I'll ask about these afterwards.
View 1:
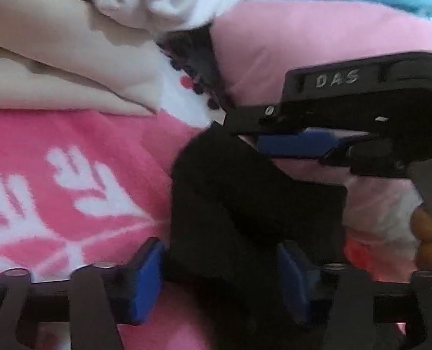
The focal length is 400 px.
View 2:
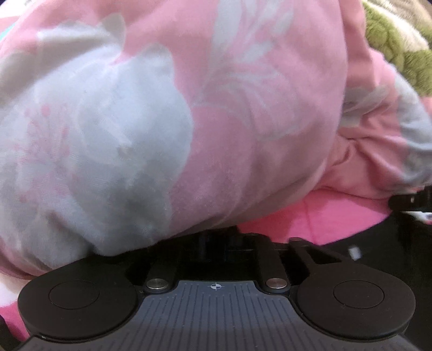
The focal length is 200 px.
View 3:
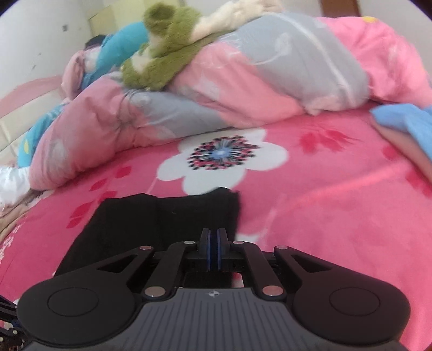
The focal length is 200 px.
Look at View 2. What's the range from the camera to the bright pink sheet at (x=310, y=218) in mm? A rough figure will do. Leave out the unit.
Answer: 171
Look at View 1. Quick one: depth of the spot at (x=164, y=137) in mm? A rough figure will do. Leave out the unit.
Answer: 228
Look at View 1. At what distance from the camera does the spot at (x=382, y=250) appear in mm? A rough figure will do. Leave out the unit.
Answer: 329
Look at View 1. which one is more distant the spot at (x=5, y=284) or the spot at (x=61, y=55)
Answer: spot at (x=61, y=55)
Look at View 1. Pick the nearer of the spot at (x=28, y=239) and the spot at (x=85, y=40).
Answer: spot at (x=28, y=239)
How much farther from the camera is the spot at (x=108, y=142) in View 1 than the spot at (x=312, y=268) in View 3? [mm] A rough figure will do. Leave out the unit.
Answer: 111
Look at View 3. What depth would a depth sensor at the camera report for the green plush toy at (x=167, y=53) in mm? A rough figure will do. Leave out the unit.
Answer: 352
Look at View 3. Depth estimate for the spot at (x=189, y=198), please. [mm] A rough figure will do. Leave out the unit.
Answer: 269
